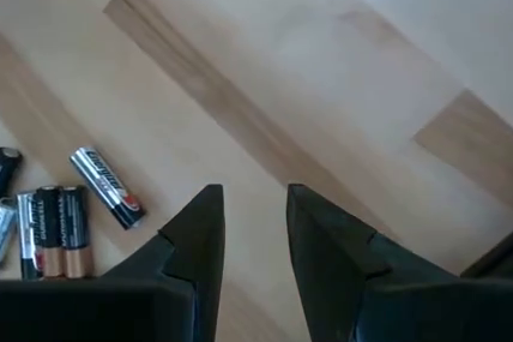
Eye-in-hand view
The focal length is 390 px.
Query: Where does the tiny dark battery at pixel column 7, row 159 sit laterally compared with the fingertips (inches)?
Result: 5 inches to the left
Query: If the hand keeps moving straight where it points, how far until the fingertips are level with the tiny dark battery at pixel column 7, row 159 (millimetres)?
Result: 103 millimetres
